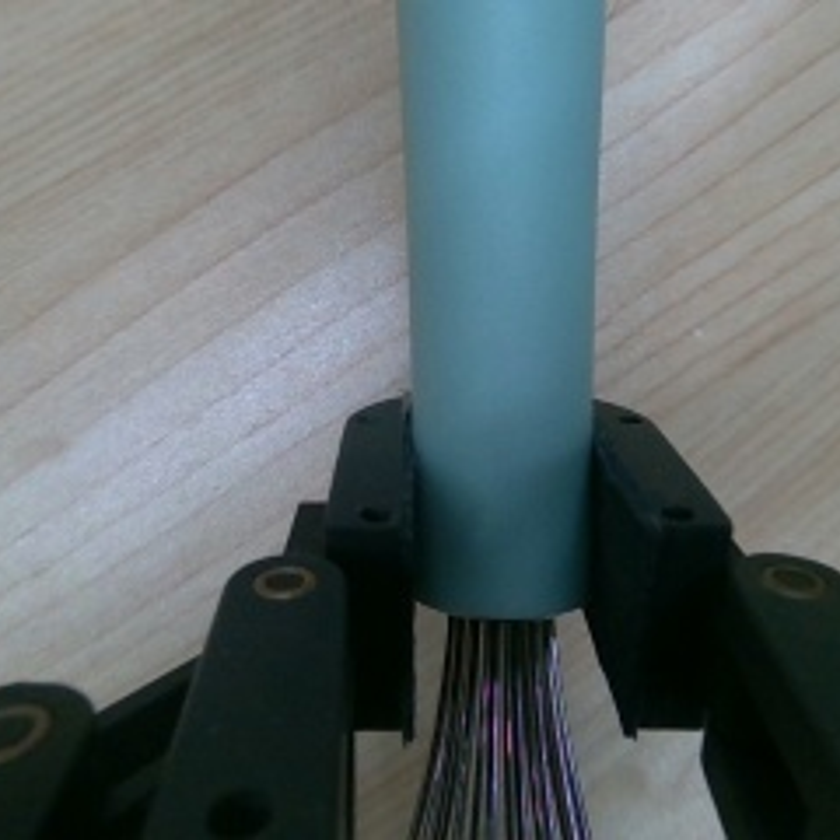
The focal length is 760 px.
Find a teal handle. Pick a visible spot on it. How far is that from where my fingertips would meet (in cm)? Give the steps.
Where the fingertips would meet: at (478, 470), depth ~ 11.4 cm
Teal handle: at (502, 57), depth ~ 7.7 cm
Ahead = object depth - fingertip depth = 7.7 - 11.4 = -3.7 cm
Right of the fingertips ~ -0.1 cm
Down from the fingertips ~ -4.4 cm
Distance = sqrt(ahead**2 + right**2 + down**2) = sqrt((-3.7)**2 + (-0.1)**2 + (-4.4)**2) = 5.7 cm
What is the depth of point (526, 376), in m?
0.08
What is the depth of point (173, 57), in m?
0.14
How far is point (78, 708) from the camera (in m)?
0.06
